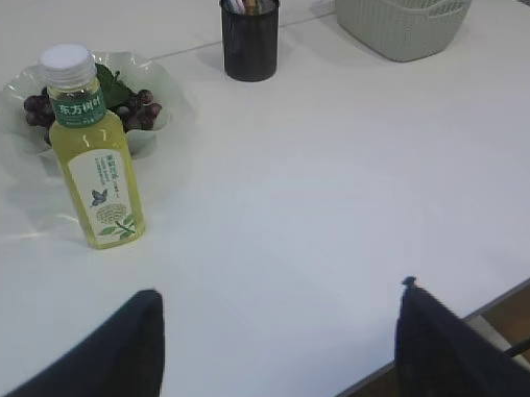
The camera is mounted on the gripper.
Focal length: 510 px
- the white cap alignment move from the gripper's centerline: 0.16 m to the left and 0.02 m up
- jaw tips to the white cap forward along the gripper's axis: 0.31 m
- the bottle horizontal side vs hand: left
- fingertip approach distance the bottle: 0.32 m
